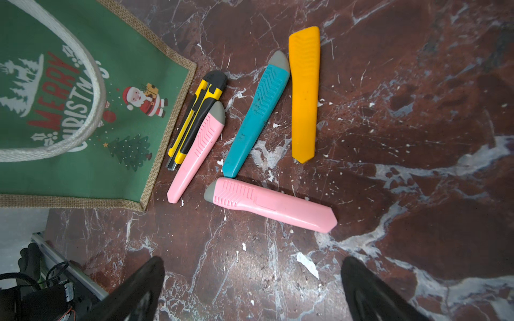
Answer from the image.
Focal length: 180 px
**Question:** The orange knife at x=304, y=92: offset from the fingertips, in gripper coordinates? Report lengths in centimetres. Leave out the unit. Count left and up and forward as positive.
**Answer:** (-5.6, +6.3, +14.4)

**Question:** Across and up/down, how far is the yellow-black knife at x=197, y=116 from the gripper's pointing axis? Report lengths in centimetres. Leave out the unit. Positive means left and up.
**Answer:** (+8.0, +2.5)

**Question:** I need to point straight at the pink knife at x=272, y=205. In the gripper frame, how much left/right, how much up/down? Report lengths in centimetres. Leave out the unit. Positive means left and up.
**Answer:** (-2.2, -4.0)

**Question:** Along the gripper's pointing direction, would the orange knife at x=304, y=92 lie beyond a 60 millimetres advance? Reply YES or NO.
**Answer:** YES

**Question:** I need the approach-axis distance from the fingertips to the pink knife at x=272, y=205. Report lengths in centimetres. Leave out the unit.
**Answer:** 9.3

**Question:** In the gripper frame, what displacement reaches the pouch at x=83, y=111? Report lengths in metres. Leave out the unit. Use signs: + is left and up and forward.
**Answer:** (+0.215, +0.039, +0.167)

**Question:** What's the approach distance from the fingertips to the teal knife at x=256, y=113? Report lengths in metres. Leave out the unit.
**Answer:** 0.159

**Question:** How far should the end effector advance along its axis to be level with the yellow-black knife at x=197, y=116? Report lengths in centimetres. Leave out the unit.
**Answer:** 19.9

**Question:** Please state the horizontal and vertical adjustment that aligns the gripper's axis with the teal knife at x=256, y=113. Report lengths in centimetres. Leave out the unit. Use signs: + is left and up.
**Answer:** (-0.5, +3.8)

